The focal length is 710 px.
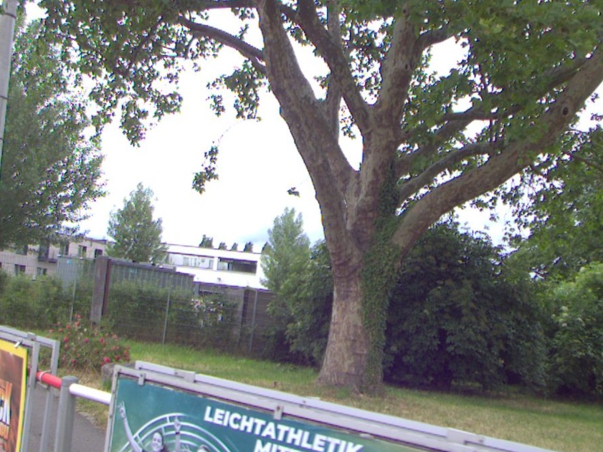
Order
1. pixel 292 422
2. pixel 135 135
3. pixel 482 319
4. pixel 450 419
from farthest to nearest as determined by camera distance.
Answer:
1. pixel 135 135
2. pixel 482 319
3. pixel 450 419
4. pixel 292 422

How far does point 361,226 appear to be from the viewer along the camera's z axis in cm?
1113

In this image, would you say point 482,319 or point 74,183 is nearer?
point 482,319

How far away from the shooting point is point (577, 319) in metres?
19.2

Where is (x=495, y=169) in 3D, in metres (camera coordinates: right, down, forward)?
(2.73, -0.75, 10.19)

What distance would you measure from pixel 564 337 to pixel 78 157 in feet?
67.4

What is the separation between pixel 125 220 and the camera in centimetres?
6195

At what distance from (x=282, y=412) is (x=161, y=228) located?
56871 millimetres

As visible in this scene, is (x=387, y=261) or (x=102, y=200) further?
(x=102, y=200)

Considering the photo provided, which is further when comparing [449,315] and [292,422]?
[449,315]

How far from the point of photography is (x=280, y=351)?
20703 mm

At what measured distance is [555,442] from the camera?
1006 cm

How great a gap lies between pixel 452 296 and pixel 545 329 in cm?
548

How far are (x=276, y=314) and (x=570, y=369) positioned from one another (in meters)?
8.07

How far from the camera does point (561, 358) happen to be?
1930cm

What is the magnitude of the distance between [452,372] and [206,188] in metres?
7.40

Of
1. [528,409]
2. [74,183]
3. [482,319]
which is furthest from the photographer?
[74,183]

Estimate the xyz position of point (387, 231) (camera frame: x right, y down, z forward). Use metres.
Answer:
(1.32, 0.09, 10.97)

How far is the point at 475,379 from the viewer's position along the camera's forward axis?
653 inches

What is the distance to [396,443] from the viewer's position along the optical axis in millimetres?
7595

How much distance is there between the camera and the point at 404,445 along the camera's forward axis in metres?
7.40

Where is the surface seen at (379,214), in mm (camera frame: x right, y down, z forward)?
(1212, -156, 11094)

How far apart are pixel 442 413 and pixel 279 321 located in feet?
31.7
